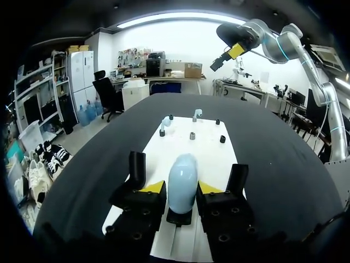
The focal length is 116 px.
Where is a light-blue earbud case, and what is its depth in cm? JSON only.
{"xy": [182, 183], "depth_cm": 8.4}
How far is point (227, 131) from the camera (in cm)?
27.5
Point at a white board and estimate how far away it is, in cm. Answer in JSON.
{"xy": [208, 150], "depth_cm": 19.6}
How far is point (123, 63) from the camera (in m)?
2.606
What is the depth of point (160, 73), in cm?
231.9
